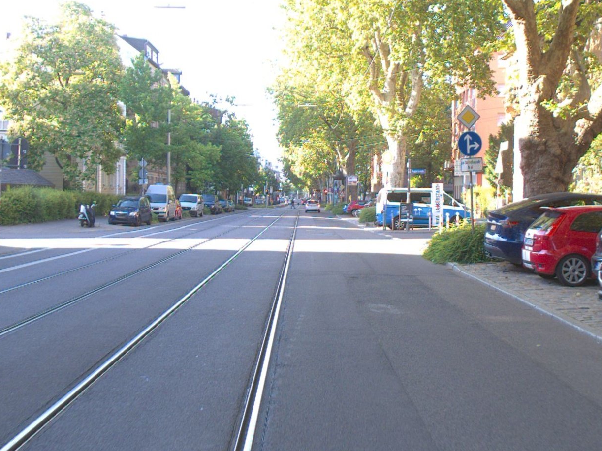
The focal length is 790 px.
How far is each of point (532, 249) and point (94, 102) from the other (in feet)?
139

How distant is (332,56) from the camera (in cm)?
5025

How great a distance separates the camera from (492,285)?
14813mm

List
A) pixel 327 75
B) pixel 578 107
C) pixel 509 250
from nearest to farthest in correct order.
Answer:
pixel 509 250
pixel 578 107
pixel 327 75

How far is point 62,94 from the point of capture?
5114cm

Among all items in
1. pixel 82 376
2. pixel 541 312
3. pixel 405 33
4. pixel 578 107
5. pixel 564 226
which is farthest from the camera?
pixel 405 33

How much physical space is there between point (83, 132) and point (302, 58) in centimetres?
1466

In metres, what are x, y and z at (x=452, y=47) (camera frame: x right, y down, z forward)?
(10.17, -11.41, 52.93)

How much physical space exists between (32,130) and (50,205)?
6.76 metres

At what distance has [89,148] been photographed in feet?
164

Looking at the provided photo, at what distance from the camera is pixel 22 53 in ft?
167

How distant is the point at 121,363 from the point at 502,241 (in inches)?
428

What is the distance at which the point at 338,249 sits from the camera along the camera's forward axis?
23893 mm

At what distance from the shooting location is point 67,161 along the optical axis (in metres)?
50.2

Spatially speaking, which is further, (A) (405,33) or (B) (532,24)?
(A) (405,33)

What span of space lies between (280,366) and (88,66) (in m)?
47.5

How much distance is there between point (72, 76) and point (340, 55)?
17.4m

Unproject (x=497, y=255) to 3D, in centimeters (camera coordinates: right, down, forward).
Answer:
(420, 60, 1688)

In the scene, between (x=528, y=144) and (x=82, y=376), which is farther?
(x=528, y=144)

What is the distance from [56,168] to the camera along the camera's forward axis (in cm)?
5810

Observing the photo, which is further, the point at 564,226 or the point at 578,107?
the point at 578,107

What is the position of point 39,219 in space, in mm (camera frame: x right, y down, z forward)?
(-13968, -324, 42893)

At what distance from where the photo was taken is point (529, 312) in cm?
1143
